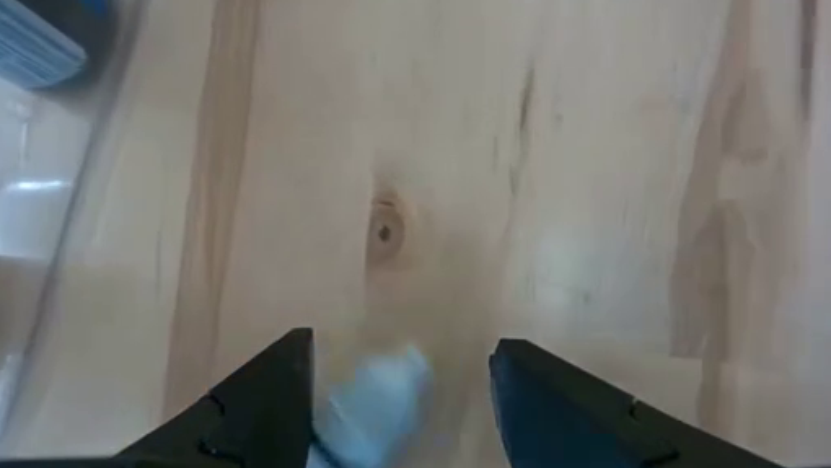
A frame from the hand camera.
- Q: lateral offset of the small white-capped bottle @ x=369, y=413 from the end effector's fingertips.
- left 8mm
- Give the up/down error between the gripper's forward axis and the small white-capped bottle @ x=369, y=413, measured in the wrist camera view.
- down 16mm
